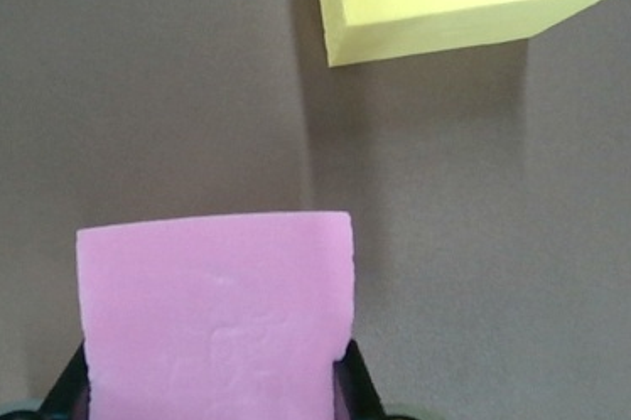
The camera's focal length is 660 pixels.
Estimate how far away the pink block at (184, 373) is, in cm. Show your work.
True span: about 5.1 cm
Opposite edges: (89, 376), (330, 369)
Apparent span = sqrt((330 - 89)^2 + (376 - 369)^2) = 241 px
Distance from the camera = focal length * true span / apparent span = 660 * 5.1 / 241 = 14.0 cm
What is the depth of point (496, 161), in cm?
19.9
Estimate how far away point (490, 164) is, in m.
0.199
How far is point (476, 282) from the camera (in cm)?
19.8
